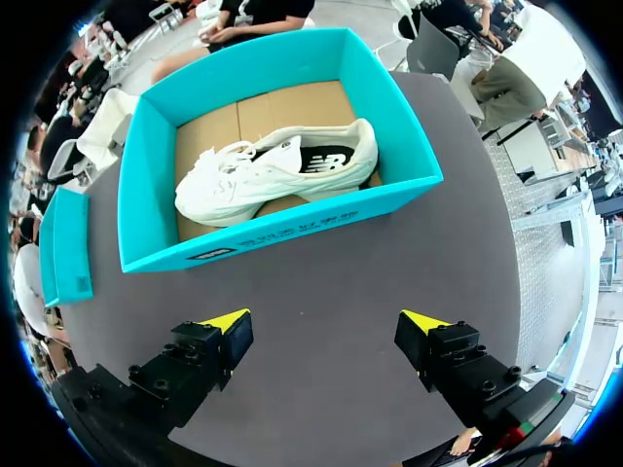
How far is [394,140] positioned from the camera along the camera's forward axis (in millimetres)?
232

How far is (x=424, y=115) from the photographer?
0.34 metres

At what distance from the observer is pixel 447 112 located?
34.9cm

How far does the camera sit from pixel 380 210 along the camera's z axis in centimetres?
26.4

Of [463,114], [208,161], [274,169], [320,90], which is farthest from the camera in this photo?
[463,114]

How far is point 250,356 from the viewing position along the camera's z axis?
0.28m

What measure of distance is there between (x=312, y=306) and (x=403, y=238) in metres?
0.18

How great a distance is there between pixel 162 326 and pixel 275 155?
1.228 feet

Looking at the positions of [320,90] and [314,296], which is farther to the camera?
[320,90]

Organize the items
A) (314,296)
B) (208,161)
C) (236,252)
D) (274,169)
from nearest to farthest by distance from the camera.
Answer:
1. (274,169)
2. (208,161)
3. (236,252)
4. (314,296)

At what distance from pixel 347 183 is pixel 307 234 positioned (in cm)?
10.4

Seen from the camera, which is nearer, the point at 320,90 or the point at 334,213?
the point at 334,213

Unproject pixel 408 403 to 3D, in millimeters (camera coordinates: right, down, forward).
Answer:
(164, 325, 284)

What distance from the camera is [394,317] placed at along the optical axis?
0.30m

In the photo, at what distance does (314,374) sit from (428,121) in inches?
20.89

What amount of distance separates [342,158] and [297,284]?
19.2 cm

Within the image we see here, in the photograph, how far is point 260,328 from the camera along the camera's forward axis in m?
0.29

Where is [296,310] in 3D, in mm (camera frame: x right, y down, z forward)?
(-44, 108, 293)

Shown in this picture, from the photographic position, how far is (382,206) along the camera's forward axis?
0.23m

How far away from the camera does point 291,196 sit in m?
0.30

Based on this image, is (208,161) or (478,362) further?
(208,161)

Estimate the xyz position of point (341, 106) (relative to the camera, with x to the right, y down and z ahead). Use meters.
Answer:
(0.029, -0.245, 0.320)

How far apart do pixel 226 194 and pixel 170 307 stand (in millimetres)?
250
